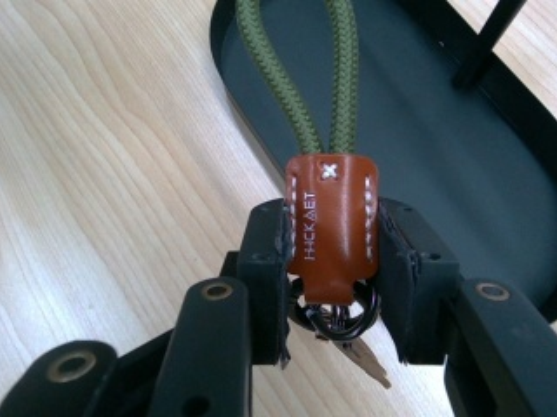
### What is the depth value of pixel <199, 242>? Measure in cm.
about 24.7 centimetres

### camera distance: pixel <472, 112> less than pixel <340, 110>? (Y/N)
N

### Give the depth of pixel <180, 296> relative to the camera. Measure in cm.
about 24.0 centimetres

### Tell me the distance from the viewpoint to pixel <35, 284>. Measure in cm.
about 24.9 centimetres

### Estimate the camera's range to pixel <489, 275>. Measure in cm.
about 22.5 centimetres

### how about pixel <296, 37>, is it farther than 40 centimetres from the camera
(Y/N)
N

